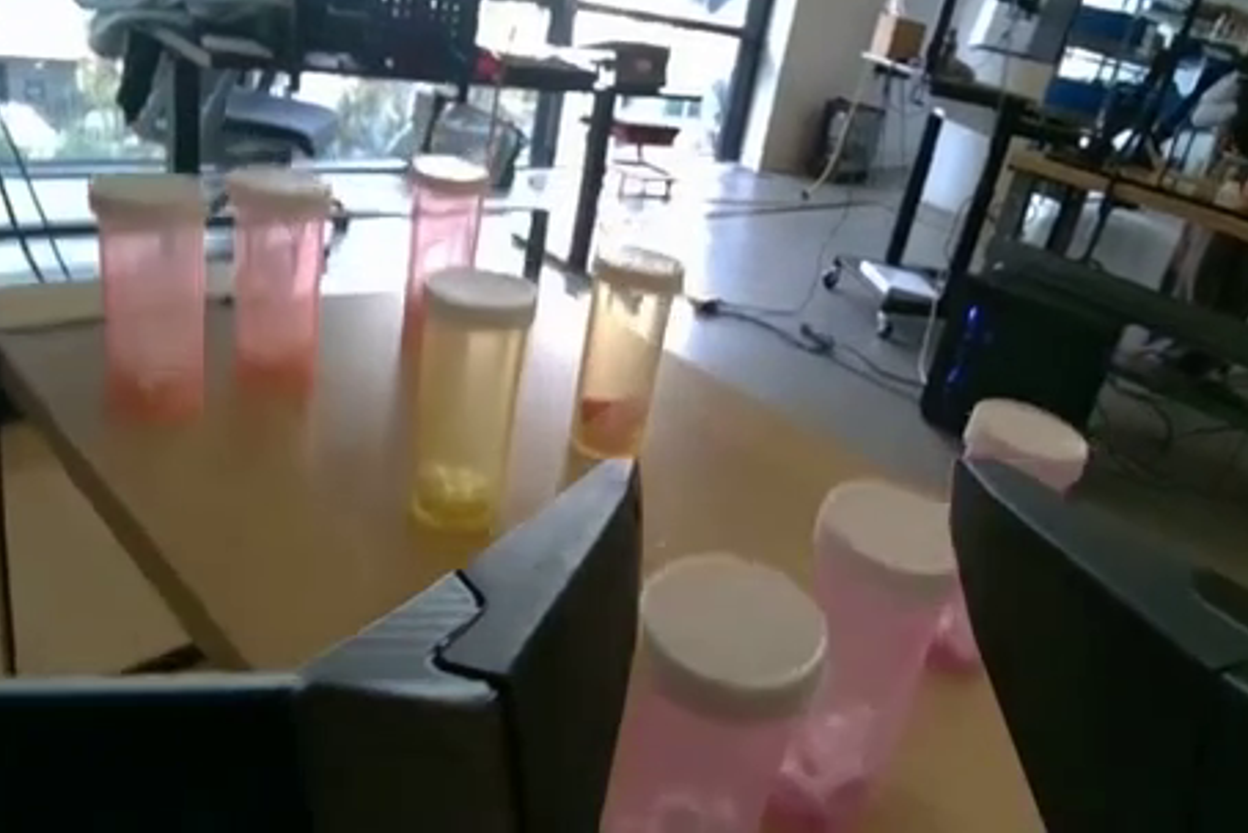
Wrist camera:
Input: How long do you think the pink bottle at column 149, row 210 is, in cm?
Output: 6.4 centimetres
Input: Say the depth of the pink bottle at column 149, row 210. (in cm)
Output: 21.6 centimetres
